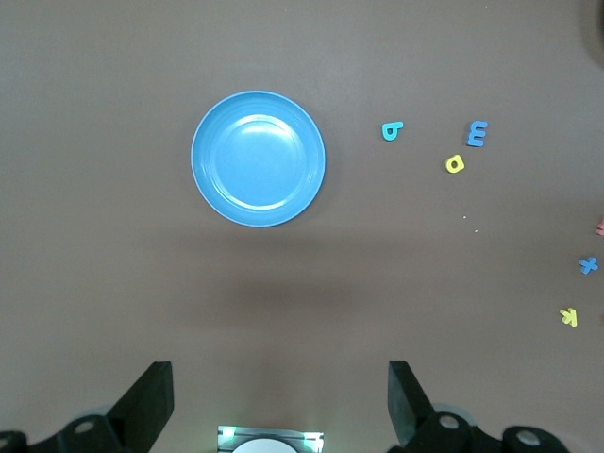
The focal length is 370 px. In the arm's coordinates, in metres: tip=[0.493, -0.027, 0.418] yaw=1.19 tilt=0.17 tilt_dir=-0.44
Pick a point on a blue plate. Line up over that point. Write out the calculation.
Blue plate: at (257, 148)
Going straight down, the gripper lands at: (300, 204)
Offset right in the image ≈ -0.063 m
Offset up in the image ≈ 0.085 m
Image right, in the arm's axes = (cos(yaw), sin(yaw)) = (cos(1.19), sin(1.19)) = (0.372, 0.928)
Image up, in the arm's axes = (-sin(yaw), cos(yaw)) = (-0.928, 0.372)
Move = offset right × image right + offset up × image up = -0.063 × (0.372, 0.928) + 0.085 × (-0.928, 0.372) = (-0.102, -0.027) m
New position = tip + move = (0.493, -0.027) + (-0.102, -0.027) = (0.391, -0.054) m
Distance to move = √((-0.102)² + (-0.027)²) = 0.106 m
Lined up before moving (within 0.02 m)? 0.106 ≥ 0.02, so no
